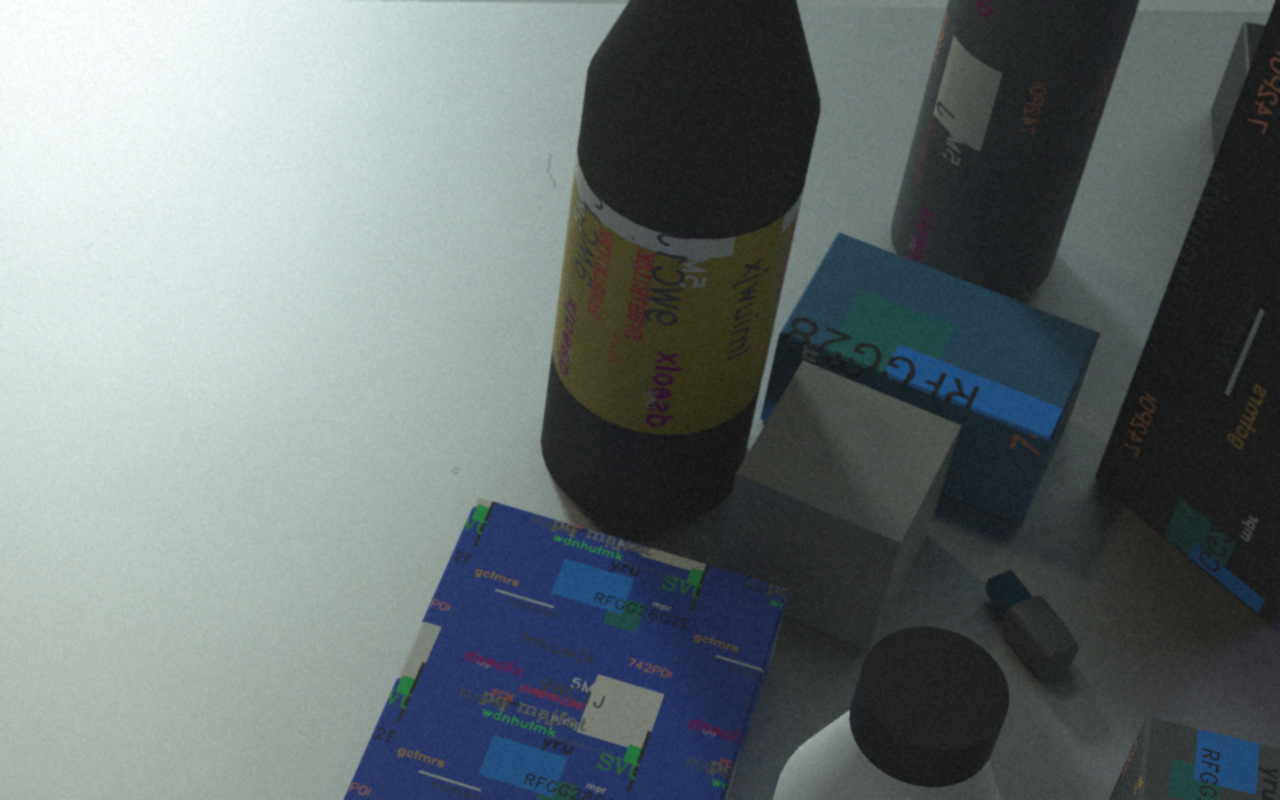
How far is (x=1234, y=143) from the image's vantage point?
0.653 meters

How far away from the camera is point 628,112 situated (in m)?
0.624

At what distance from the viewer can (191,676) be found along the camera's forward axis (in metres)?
0.674

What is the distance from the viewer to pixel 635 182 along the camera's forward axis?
2.077ft

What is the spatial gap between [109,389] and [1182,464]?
0.309 meters

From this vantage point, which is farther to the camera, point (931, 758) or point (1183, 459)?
point (1183, 459)

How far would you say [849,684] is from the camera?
0.696 m

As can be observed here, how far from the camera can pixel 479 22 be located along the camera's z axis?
0.866m

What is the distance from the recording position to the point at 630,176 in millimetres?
633

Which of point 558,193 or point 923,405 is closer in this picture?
point 923,405

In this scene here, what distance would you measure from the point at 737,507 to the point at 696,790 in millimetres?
92

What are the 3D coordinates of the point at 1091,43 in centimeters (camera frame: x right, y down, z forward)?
(12.8, -10.1, 72.0)

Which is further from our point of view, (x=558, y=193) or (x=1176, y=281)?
(x=558, y=193)

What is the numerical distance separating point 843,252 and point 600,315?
0.363 feet

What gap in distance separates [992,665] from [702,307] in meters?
0.177

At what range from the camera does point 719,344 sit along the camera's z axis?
673mm

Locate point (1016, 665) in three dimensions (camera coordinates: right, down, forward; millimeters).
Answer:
(105, 74, 707)
